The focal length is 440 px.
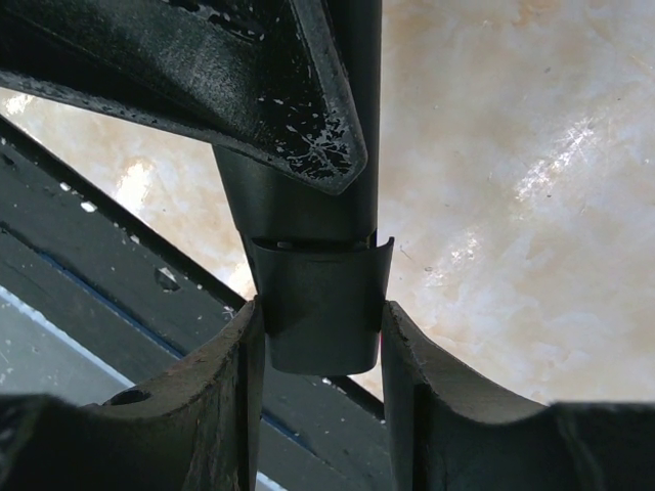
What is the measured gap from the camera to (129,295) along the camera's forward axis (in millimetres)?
297

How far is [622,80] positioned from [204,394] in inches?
7.46

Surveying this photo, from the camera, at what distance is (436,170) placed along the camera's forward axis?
206mm

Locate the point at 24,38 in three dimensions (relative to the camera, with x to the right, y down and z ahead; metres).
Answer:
(-0.048, -0.033, 0.071)

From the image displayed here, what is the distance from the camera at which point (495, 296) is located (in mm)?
226

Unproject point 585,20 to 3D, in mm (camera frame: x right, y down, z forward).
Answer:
(99, -86, 165)

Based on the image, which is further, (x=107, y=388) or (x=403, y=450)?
(x=107, y=388)

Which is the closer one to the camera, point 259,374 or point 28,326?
point 259,374

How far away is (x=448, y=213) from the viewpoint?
21.4 centimetres

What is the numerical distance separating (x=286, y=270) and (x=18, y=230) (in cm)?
26.2

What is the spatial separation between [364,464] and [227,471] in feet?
0.841

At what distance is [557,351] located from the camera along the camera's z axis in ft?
0.753

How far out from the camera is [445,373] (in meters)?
0.085

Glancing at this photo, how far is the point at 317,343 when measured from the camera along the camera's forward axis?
0.456 feet

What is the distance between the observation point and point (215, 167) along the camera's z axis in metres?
0.239

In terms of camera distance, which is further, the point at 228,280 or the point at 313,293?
the point at 228,280

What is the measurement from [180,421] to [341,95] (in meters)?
0.059
